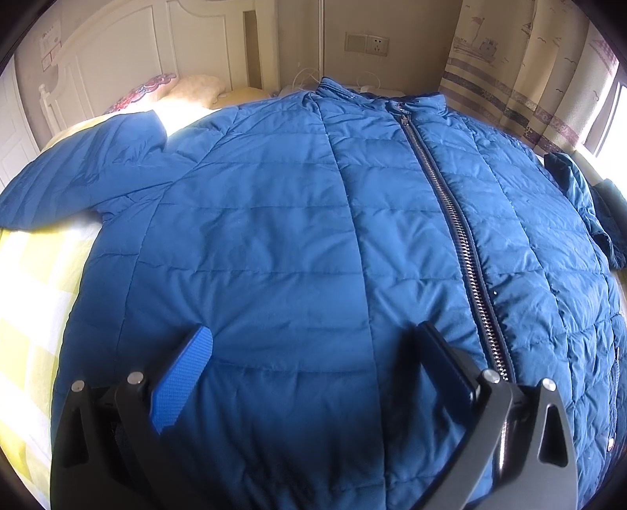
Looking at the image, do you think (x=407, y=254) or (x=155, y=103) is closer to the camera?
(x=407, y=254)

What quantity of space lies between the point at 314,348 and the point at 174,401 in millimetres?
60

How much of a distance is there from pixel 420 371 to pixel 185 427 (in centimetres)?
10.7

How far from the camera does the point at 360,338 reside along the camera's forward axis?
0.099 m

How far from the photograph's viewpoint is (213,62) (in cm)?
67.0

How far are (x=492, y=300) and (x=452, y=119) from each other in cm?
25.3

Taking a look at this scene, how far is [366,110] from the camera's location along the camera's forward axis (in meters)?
0.243

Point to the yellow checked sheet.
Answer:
(35,298)

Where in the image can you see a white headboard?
(117, 70)

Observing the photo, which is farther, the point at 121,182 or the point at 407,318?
the point at 121,182

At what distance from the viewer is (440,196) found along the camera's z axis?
16.1cm

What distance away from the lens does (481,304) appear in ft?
0.355

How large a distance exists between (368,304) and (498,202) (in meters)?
0.155

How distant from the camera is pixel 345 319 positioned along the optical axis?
0.344 ft

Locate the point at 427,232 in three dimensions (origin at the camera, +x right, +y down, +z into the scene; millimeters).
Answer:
(71, -14, 139)

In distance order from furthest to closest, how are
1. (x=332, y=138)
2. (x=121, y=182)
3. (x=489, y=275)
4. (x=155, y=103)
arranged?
(x=155, y=103)
(x=332, y=138)
(x=121, y=182)
(x=489, y=275)

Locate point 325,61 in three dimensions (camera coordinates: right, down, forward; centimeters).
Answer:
(4.8, -75.9, 72.9)

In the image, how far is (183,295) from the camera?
0.111 metres

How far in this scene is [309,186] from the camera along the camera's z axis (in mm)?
164

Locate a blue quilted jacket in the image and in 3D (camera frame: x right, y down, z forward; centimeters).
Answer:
(298,243), at (-0.8, -0.6, 13.4)
